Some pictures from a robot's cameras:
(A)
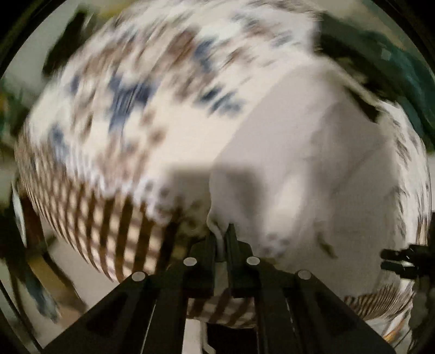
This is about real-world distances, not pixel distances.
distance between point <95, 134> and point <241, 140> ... 202 millimeters
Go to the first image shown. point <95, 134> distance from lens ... 185 millimeters
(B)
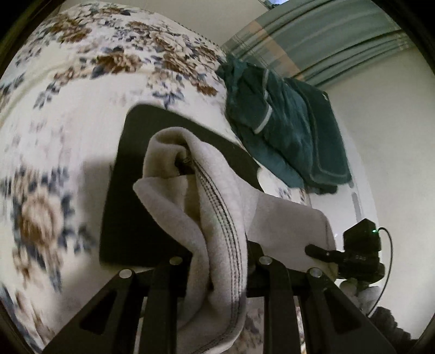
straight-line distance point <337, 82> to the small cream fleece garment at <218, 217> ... 1481 millimeters
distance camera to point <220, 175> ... 82 millimeters
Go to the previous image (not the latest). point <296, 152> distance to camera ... 156 millimeters
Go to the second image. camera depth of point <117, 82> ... 270 millimeters
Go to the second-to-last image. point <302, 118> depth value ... 162 millimeters
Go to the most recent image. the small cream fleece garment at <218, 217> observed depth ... 74 millimeters
